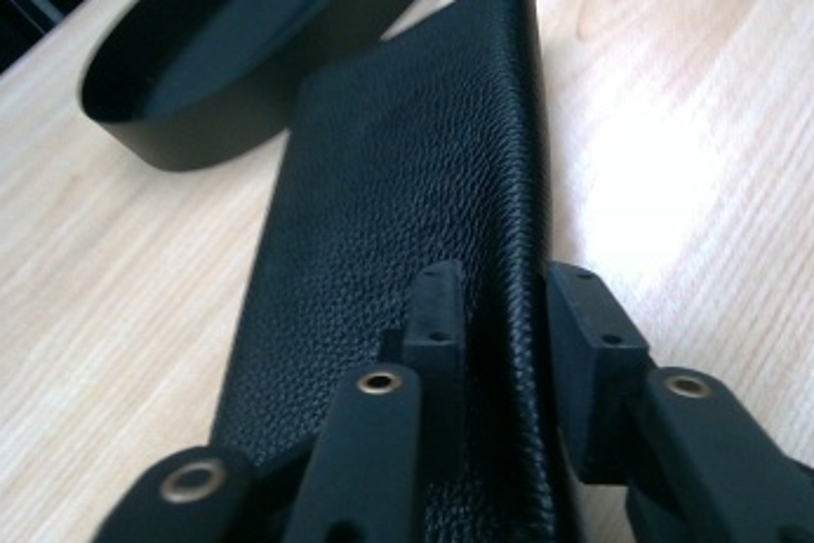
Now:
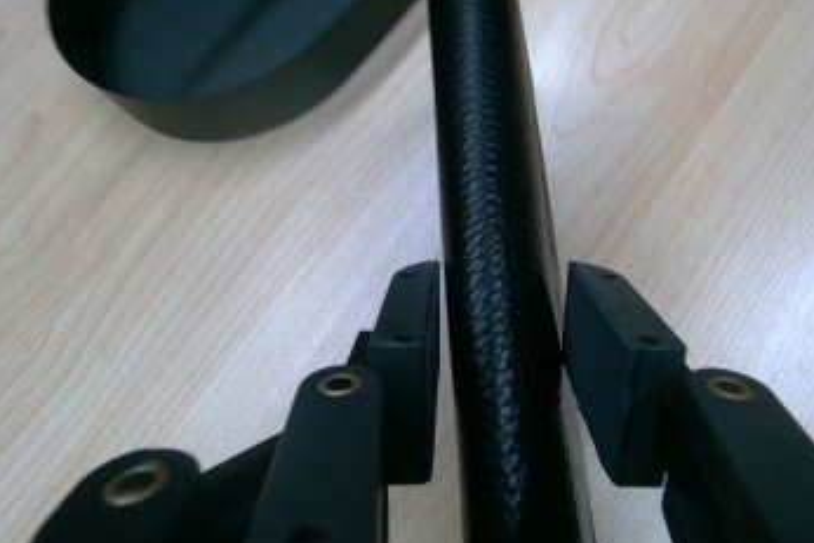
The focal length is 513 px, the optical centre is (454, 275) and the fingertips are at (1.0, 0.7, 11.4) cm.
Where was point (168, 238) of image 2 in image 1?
[144, 260]
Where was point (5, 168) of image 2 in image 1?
[39, 221]
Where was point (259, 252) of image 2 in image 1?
[221, 262]
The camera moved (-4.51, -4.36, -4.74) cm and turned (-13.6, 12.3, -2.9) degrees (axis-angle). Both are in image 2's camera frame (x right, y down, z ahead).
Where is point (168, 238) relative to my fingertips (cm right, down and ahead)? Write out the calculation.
Match in image 1: (144, 260)
Lens distortion: small
Without the rotation = (144, 260) rotated by (13.6, -12.3, 2.9) degrees = (-47, 97)
Parallax in x = -47 − 168 = -215 px
Pixels from centre = -47 − 454 = -501 px
Depth = (focal length × move right − pixels from centre × move ahead) / parallax = (513 × (-4.51) − (-501) × (-4.74)) / (-215) = (-2313.63 − 2374.74) / (-215) = -4688.37 / (-215) = 21.8 cm
Right of the camera = (x − centre x) × depth / focal length = (168 − 454) × 21.8 / 513 = -12.2 cm
Down from the camera = (y − centre y) × depth / focal length = (238 − 275) × 21.8 / 513 = -1.6 cm
Offset = (right, down, depth) − fingertips = (-12.2, -1.6, 21.8) − (1.0, 0.7, 11.4) = (-13.2, -2.3, 10.4) cm
Between the fingers? no
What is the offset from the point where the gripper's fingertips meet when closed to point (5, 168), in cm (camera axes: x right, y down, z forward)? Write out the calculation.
Match in image 1: (39, 221)
Lens distortion: small
Without the rotation = (39, 221) rotated by (13.6, -12.3, 2.9) degrees = (-221, 28)
Parallax in x = -221 − 5 = -226 px
Pixels from centre = -221 − 454 = -675 px
Depth = (focal length × move right − pixels from centre × move ahead) / parallax = (513 × (-4.51) − (-675) × (-4.74)) / (-226) = (-2313.63 − 3199.5) / (-226) = -5513.13 / (-226) = 24.4 cm
Right of the camera ≈ -21.6 cm
Down from the camera ≈ -5.2 cm
Offset = (right, down, depth) − fingertips = (-21.6, -5.2, 24.4) − (1.0, 0.7, 11.4) = (-22.6, -5.9, 13.0) cm
Between the fingers? no
